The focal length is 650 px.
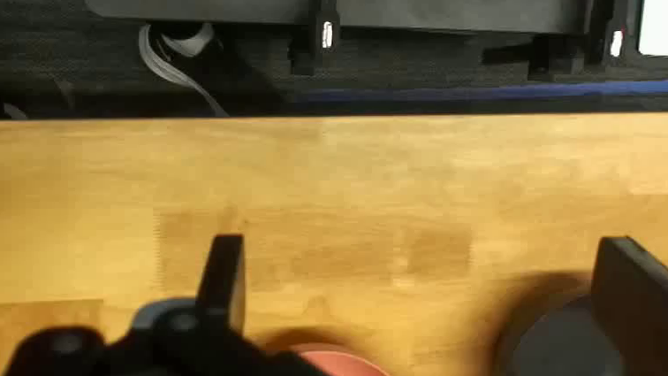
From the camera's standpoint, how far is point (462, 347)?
1.922ft

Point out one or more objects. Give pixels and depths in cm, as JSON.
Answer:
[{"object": "black bowl", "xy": [559, 356], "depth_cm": 59.6}]

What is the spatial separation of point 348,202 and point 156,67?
821 mm

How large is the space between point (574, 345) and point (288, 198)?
0.957ft

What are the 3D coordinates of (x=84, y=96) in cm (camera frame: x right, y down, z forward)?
(-51.6, -18.9, 131.4)

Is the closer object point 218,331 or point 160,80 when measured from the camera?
point 218,331

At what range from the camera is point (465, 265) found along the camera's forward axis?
0.576 m

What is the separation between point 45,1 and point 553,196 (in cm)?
111.0

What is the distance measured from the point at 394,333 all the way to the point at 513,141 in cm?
19.6

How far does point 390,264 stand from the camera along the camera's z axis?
565mm

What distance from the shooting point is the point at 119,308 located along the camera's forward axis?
53.5cm

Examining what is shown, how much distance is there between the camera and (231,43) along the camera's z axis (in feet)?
4.362

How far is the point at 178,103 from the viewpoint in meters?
1.338

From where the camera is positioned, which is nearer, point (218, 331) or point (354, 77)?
point (218, 331)

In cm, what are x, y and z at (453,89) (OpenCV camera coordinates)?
(25.9, -21.4, 143.0)

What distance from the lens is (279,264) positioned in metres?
0.550

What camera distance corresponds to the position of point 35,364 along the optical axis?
0.099 meters
